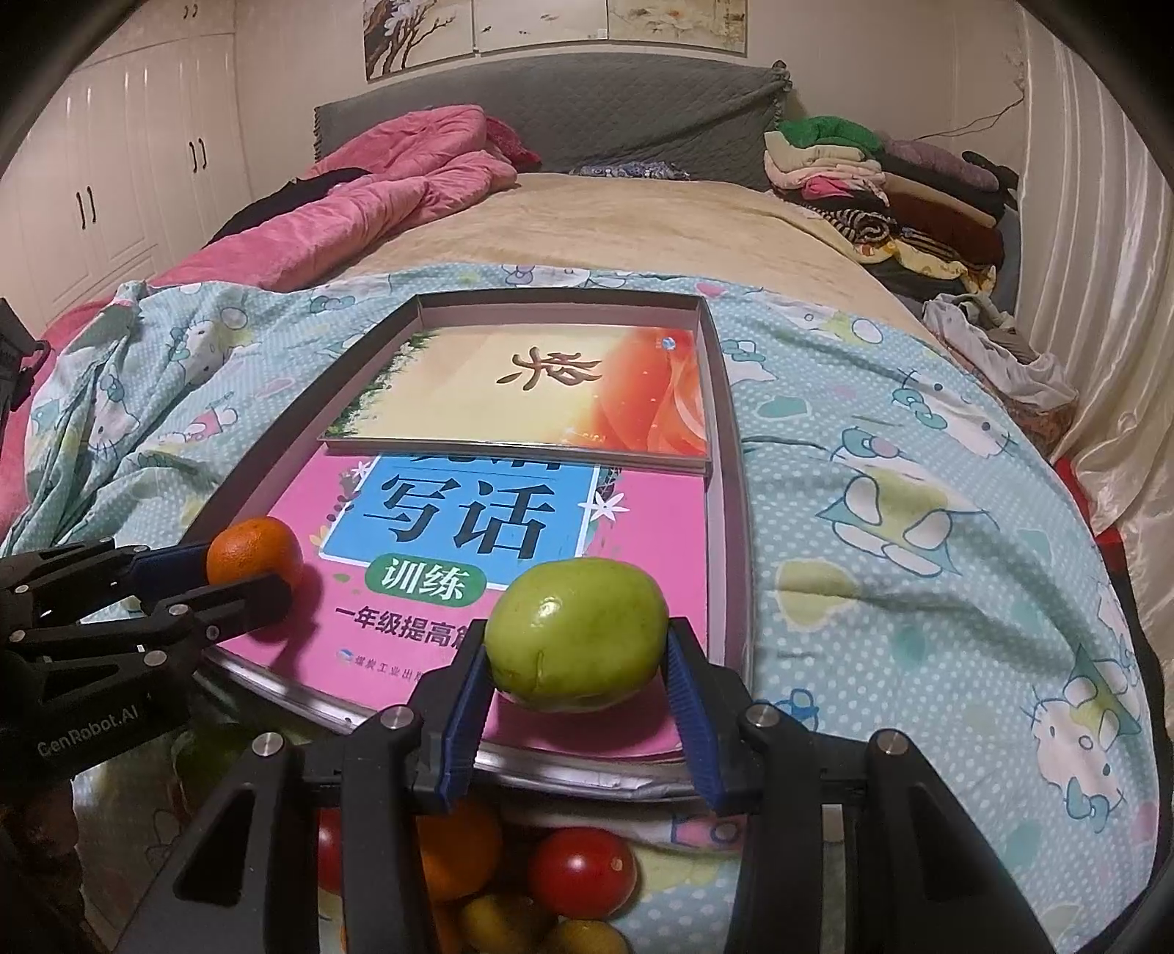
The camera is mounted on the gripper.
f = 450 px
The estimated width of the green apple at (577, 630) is forty-three millimetres.
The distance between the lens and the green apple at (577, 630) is ninety-eight millimetres.
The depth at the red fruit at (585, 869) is eighty-seven millimetres.
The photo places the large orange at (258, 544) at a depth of one hundred thirty-six millimetres.
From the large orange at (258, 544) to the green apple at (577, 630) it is one hundred twenty-six millimetres.
